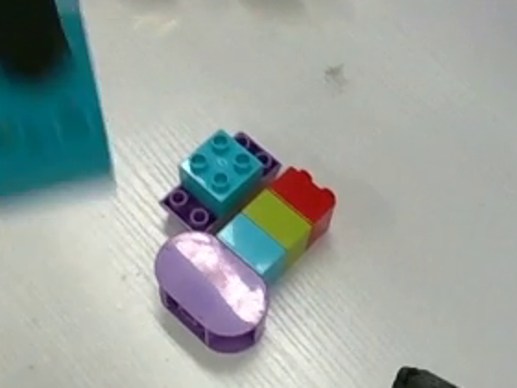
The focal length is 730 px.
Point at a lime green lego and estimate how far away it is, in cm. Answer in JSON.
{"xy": [266, 209], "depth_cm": 37.0}
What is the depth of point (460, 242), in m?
0.392
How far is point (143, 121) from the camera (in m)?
0.431
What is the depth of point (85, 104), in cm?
17.2
